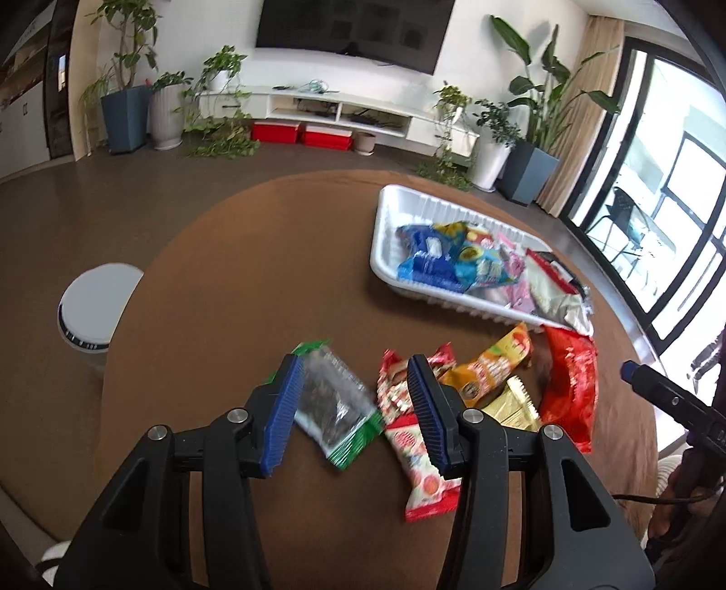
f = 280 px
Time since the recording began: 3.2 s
How far is the red-and-white wrapper seen at column 420, row 459 located from the round brown worktop seen at column 254, row 282? -> 19.3 cm
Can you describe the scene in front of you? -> I'm looking at a round brown table with several packaged items in colourful wrappers, some loose and some in a white basket. Two black grippers with blue pads reach in from the bottom, and another dark device is at the right edge. Behind the table are potted plants, a wall-mounted screen above a low white cabinet, and large glass doors.
How far is the round brown worktop seen at column 254, row 282 from me, looking through this camera? -> 23.8 cm
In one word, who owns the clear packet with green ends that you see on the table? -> Unknown
depth of the red-and-white wrapper seen at column 420, row 459 -> 14.0 cm
How much distance lies between the spot at pixel column 182, row 223 and the spot at pixel column 481, row 190, point to point? -> 200.7 cm
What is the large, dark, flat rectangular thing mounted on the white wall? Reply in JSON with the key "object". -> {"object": "television"}
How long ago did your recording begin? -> 3.2 seconds ago
